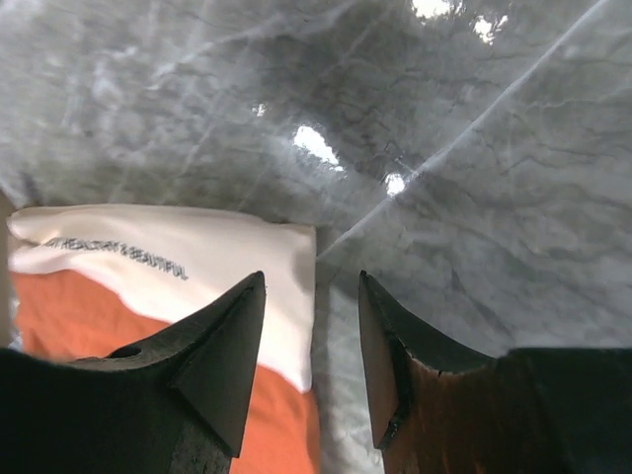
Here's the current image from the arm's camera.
Less than 6.2 inches from the camera: is that where the bare marble table at pixel x=445, y=148 is? Reply YES or NO. YES.
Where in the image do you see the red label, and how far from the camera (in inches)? I don't see any red label in this image.
How far from pixel x=331, y=445 is pixel x=252, y=283? Tell me briefly. Pixel x=252, y=283 and pixel x=331, y=445 are 4.4 inches apart.
